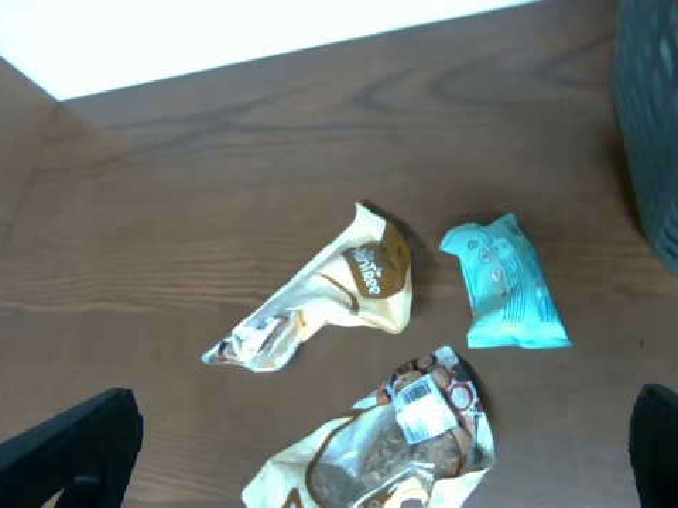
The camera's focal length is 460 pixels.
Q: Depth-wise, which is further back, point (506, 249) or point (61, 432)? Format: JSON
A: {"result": "point (506, 249)"}
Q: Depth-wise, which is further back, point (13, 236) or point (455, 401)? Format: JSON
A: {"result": "point (13, 236)"}
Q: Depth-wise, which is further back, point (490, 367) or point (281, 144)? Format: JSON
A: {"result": "point (281, 144)"}
